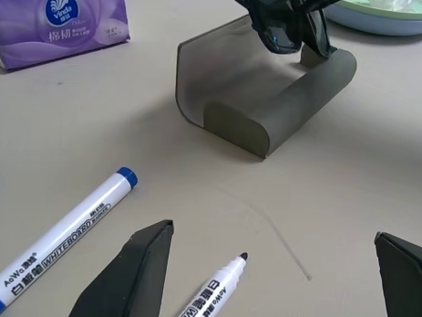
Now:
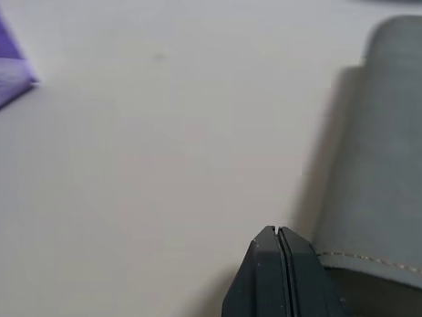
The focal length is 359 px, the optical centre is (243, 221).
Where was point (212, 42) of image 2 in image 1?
hidden
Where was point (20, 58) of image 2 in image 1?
[127, 23]
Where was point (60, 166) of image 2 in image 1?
[135, 74]
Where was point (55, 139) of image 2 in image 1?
[135, 63]
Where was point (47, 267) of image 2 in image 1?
[120, 106]
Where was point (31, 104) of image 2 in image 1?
[125, 48]
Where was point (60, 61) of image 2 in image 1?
[145, 33]
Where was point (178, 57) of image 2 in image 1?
hidden
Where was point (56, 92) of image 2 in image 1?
[140, 45]
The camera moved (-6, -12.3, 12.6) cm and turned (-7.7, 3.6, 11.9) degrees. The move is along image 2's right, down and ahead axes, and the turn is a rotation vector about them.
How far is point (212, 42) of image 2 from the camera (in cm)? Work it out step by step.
Same point in image 1: hidden, so can't triangulate
Estimated depth: about 22.8 cm
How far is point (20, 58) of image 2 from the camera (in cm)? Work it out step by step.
Same point in image 1: (127, 23)
Lens distortion: small
Corrected for the turn = (127, 23) rotated by (7.7, -3.6, -11.9) degrees = (42, -17)
Disparity in y = -17 - 58 = -75 px
Pixels from centre = -17 - 221 = -238 px
Depth = (focal length * move down - pixels from centre * move ahead) / disparity = (359 * (-12.3) - (-238) * 12.6) / (-75) = (-4415.7 - (-2998.8)) / (-75) = -1416.9 / (-75) = 18.9 cm
